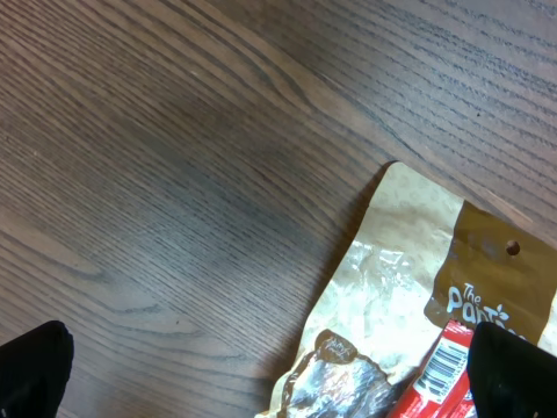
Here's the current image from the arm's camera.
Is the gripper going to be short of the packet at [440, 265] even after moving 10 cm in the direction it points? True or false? False
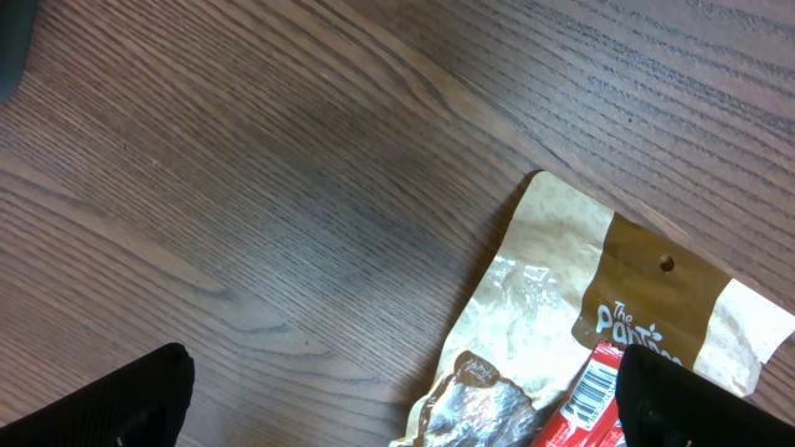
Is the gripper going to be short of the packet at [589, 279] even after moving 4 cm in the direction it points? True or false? True
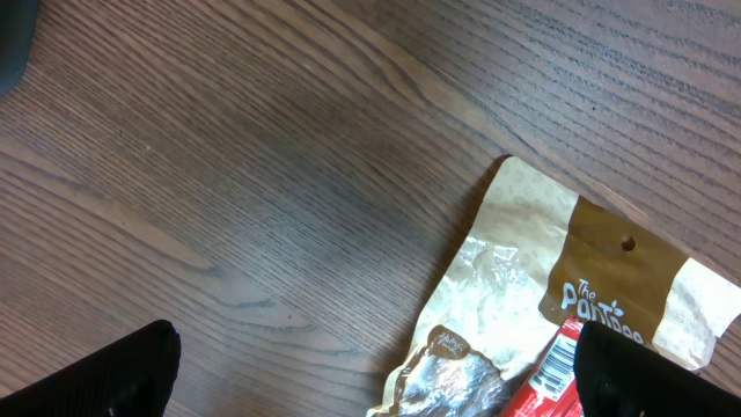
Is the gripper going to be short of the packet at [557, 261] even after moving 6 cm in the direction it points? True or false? True
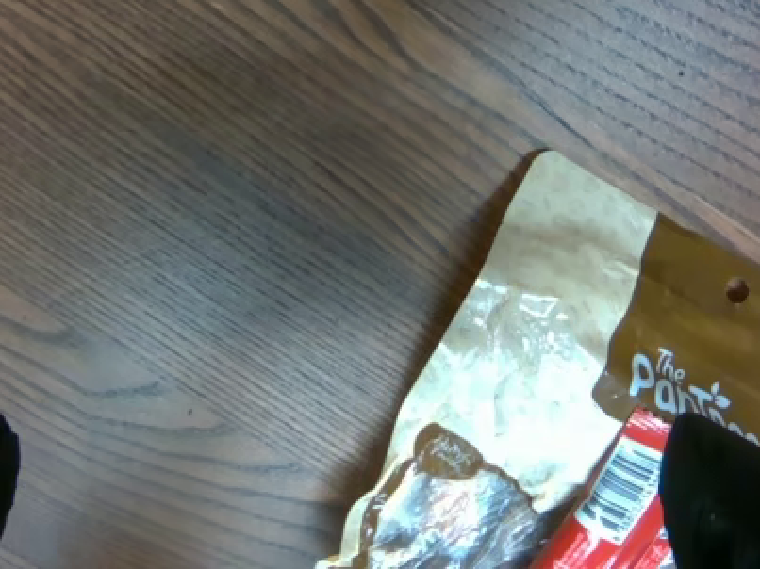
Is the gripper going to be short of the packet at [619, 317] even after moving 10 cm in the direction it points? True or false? False
